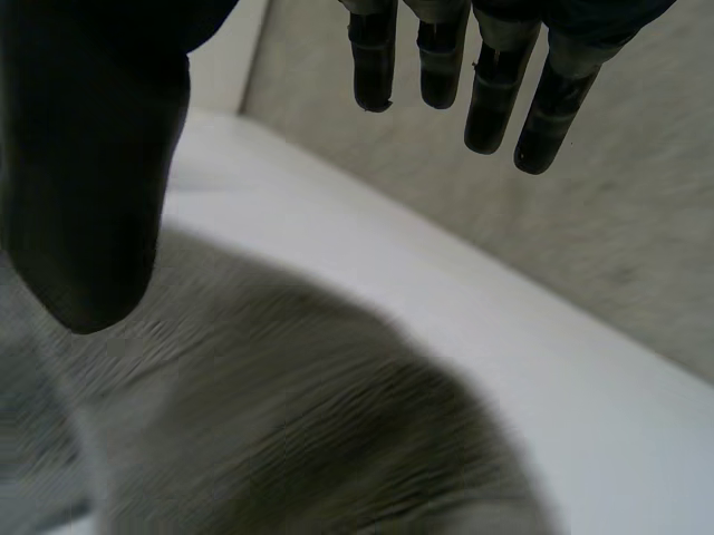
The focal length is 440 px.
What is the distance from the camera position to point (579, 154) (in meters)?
0.596

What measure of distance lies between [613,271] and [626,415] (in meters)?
0.223

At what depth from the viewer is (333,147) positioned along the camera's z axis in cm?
82.6

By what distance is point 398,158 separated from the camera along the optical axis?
2.466 feet

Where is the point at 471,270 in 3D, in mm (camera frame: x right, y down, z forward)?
(163, 9, 607)

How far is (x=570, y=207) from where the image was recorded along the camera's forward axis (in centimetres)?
61.1

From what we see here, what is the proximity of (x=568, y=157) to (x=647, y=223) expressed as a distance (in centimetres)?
13.3

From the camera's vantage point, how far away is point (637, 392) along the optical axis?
48.1 cm

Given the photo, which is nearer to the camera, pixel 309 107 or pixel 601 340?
pixel 601 340

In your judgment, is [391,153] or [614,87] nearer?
[614,87]

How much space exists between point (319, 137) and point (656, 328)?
0.627 metres

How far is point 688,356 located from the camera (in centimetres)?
55.7

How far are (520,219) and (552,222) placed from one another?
0.045 metres

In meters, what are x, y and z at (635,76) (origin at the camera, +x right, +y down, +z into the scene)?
(0.356, -0.237, 0.549)

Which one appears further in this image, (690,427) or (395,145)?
(395,145)

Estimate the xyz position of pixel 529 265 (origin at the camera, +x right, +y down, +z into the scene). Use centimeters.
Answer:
(26.3, 0.3, 65.5)

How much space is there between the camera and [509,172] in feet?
2.139

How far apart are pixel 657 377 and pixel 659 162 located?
26.6cm

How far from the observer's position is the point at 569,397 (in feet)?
1.420

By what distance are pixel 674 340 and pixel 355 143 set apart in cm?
57.1

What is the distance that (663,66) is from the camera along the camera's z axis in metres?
0.532
